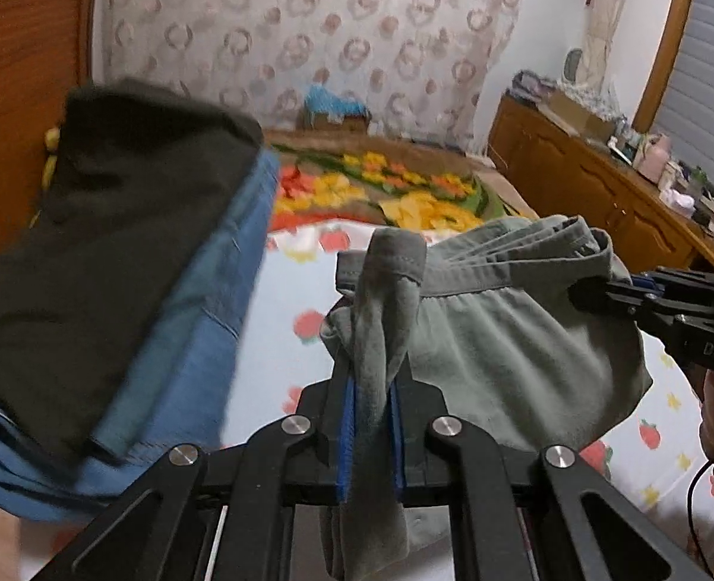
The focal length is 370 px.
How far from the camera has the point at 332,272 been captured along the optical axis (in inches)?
13.63

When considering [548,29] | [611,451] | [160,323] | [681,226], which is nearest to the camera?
[160,323]

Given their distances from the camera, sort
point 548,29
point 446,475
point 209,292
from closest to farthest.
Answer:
point 446,475 → point 209,292 → point 548,29

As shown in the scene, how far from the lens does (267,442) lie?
0.07 meters

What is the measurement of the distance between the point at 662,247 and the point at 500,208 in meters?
0.69

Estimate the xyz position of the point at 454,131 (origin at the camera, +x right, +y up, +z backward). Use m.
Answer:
(0.565, 0.925, -1.942)

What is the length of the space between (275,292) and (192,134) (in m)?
0.15

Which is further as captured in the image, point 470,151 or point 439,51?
point 470,151

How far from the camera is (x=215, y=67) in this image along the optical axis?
5.004 ft

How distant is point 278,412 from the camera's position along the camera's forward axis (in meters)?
0.23

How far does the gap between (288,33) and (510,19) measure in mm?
1251

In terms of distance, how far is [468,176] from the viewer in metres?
1.33

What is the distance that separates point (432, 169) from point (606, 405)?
1.25 m

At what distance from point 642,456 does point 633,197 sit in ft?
4.48

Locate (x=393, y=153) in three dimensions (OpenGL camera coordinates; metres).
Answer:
(0.132, 0.500, -1.274)

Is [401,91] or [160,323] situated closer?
[160,323]

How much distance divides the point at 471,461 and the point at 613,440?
11.79 inches

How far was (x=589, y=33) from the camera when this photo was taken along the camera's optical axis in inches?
54.11

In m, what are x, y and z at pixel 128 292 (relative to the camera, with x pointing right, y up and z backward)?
(-0.106, -0.003, -0.146)

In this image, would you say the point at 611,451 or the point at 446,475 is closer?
the point at 446,475

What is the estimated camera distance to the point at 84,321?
13.2cm

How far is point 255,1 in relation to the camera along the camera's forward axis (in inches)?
52.10

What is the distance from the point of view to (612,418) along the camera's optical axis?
0.14 metres
